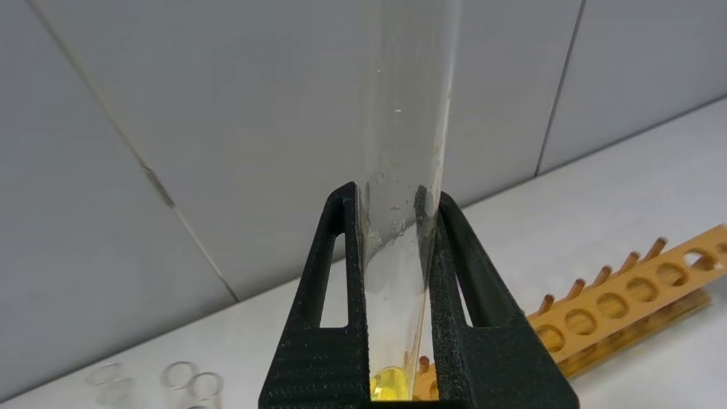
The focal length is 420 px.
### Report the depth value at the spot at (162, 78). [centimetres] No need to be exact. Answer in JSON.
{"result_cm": 28}

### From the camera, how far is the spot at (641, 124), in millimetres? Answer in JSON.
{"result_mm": 541}

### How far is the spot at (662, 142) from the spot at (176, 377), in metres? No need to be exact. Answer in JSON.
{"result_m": 0.65}

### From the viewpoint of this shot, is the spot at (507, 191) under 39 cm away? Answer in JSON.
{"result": false}

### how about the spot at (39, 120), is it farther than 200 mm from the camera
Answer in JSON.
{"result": true}

